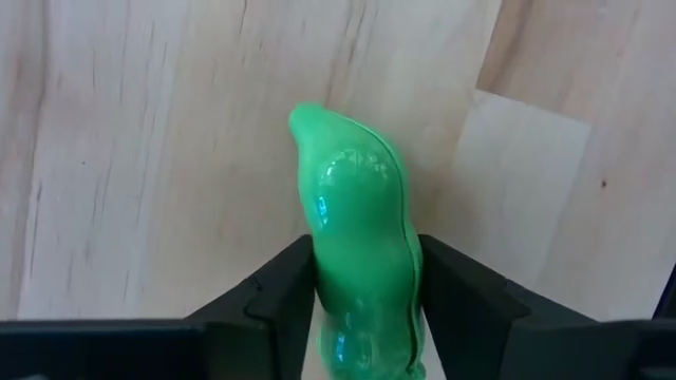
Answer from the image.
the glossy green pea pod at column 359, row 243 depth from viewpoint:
8 centimeters
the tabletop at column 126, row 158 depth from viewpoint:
10 centimeters
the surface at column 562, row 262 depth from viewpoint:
12 centimeters
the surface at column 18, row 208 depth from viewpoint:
10 centimeters
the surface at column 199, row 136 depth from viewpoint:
10 centimeters
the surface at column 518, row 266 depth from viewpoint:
12 centimeters
